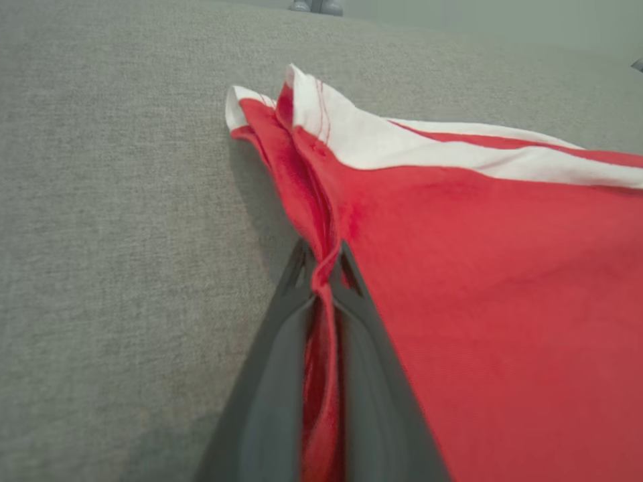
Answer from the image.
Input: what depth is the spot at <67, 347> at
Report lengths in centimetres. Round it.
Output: 9 cm
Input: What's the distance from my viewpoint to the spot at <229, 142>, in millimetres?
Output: 134 mm
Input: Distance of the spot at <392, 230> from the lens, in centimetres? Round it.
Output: 13 cm
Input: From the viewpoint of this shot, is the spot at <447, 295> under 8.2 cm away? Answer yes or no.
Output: no
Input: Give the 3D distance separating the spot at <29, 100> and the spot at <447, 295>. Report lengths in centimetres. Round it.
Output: 18 cm
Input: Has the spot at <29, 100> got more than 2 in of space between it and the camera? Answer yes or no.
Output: yes
